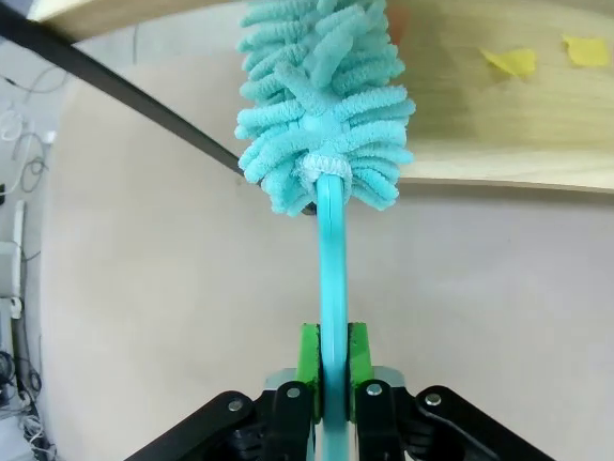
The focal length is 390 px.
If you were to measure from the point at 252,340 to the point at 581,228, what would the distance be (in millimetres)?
358

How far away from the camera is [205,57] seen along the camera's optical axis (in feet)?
1.489

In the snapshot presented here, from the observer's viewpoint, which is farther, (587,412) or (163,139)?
(163,139)

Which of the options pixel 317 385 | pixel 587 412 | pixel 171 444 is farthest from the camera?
pixel 587 412

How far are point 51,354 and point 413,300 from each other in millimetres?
551

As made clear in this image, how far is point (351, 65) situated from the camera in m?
0.131

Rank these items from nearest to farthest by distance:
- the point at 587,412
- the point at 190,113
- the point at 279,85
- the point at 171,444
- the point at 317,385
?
the point at 171,444 < the point at 317,385 < the point at 279,85 < the point at 587,412 < the point at 190,113

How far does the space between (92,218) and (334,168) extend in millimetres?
481

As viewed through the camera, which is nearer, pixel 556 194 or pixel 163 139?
pixel 556 194

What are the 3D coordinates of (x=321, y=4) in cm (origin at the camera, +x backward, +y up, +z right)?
(-12.9, 8.4, 0.6)

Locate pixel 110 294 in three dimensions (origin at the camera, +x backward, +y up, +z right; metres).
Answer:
(-0.474, -0.085, -0.262)

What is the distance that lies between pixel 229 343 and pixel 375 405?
345mm

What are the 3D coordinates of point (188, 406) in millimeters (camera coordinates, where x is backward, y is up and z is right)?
(-425, -213, -143)

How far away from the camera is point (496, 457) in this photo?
7.2 cm

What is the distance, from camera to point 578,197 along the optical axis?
12.50 inches

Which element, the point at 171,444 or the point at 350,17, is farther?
the point at 350,17

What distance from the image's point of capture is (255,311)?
408mm

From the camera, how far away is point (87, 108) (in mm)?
519

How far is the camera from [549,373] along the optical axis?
12.23 inches

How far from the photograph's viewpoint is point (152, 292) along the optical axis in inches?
17.80

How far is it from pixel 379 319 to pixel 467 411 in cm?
28.3

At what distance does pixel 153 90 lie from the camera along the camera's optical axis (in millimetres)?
476

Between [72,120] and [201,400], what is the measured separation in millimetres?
465
